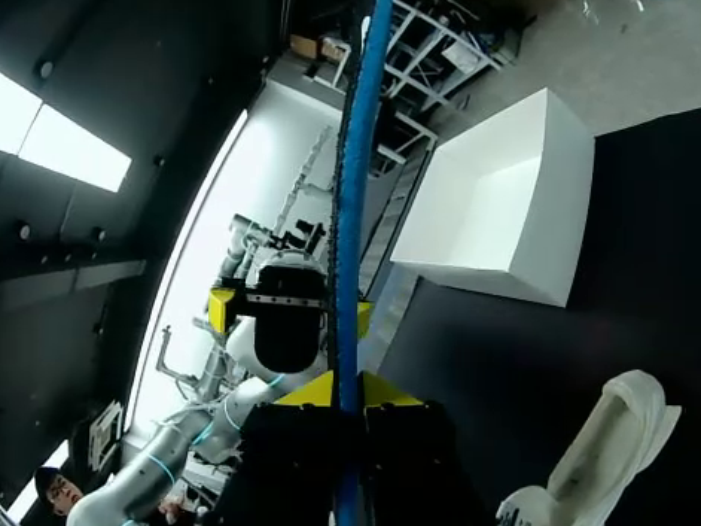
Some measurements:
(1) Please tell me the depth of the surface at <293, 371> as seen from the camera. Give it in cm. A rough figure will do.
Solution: 31 cm.
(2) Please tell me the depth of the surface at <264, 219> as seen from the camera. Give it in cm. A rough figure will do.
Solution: 455 cm.
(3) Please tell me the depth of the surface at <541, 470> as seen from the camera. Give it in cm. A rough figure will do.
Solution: 28 cm.
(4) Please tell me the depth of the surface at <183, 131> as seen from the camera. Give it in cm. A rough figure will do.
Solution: 416 cm.
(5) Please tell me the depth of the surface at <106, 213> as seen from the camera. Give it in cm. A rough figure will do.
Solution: 304 cm.
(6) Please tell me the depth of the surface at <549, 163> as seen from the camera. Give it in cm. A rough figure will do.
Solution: 34 cm.
